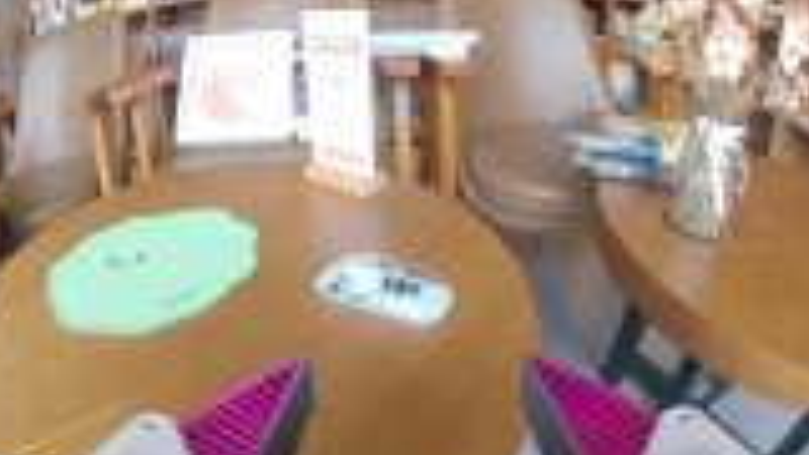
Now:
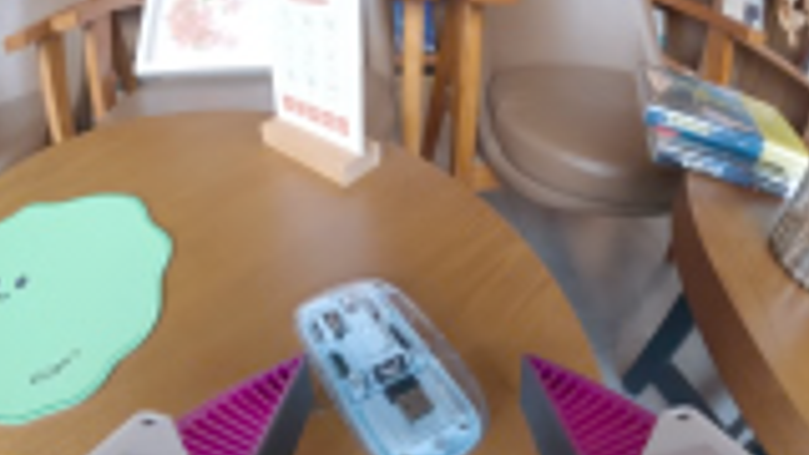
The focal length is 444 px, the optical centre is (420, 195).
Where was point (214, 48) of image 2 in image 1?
[241, 122]
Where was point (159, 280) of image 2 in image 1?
[254, 247]
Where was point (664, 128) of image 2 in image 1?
[581, 150]
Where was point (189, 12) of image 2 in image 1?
[218, 92]
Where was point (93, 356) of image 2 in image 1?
[211, 286]
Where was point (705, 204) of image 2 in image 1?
[614, 199]
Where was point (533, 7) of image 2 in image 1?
[498, 77]
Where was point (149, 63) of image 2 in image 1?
[186, 133]
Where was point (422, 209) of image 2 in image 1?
[413, 206]
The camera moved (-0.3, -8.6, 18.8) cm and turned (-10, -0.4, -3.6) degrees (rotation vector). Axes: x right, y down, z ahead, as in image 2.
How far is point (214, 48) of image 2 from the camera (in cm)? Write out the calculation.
Match in image 1: (241, 122)
Lens distortion: too large to triangulate
Estimated depth: about 77.0 cm
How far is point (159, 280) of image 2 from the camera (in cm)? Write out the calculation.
Match in image 1: (254, 247)
Lens distortion: too large to triangulate
Estimated depth: about 24.0 cm
